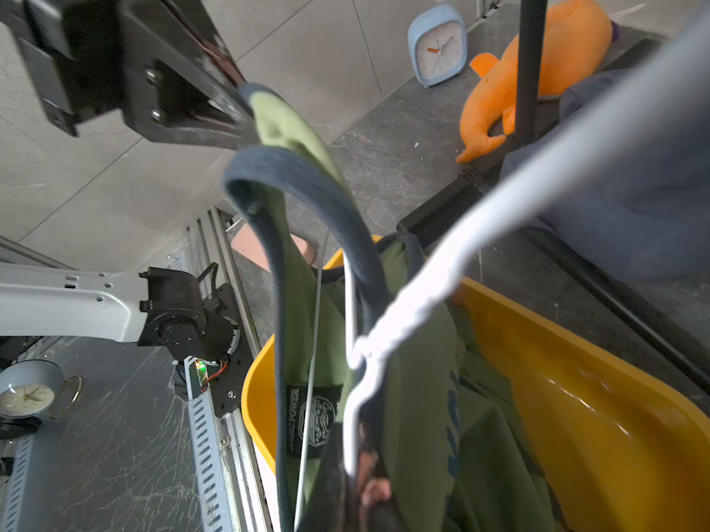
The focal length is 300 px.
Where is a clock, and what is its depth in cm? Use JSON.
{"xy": [435, 32], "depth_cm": 48.1}
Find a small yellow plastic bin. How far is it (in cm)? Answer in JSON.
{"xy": [634, 455], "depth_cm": 23.7}
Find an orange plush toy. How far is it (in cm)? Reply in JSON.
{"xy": [577, 34], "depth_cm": 36.4}
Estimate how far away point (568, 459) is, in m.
0.256
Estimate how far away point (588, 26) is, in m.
0.363
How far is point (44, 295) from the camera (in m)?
0.277
